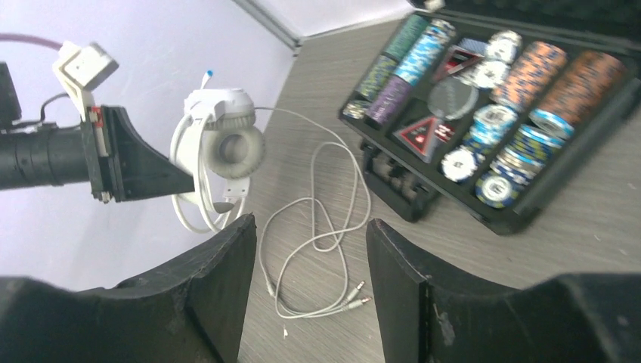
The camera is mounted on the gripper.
Q: is the padded ear cup at (232, 170) right of your jaws? Return JSON.
A: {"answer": false}
Q: Move the black case at (580, 26), not the camera: which way, horizontally, gets it centred in the image? Return JSON.
A: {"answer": "left"}
Q: Will moving the gripper forward by 0.3 meters overshoot the padded ear cup at (232, 170) at the fingertips? Return JSON.
A: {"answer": true}
Q: If the camera-carrying gripper advances 0.2 meters, do the fingertips stop short of the point even with the black case at (580, 26)? Return JSON.
A: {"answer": true}
